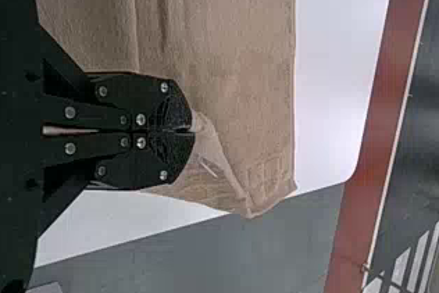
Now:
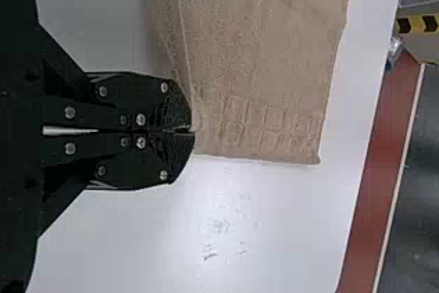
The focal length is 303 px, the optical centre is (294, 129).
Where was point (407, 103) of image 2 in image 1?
[412, 29]
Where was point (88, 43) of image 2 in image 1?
out of view
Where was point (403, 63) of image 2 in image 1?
out of view
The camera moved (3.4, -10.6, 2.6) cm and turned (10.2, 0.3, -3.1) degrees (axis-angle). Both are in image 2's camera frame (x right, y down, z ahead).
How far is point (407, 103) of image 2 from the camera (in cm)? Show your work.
Same point in image 1: (412, 29)
Lens distortion: small
With the camera's turn undone = (412, 29) rotated by (-10.2, -0.3, 3.1) degrees = (409, 92)
Disparity in y = 92 - 103 = -11 px
Pixels from centre = 92 - 129 = -37 px
Depth = (focal length * move down - pixels from centre * move ahead) / disparity = (303 * (-10.6) - (-37) * 2.6) / (-11) = (-3211.8 - (-96.2)) / (-11) = -3115.6 / (-11) = 283.2 cm
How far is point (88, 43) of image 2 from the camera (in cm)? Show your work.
Same point in image 1: out of view, so can't triangulate
Depth: about 23.5 cm
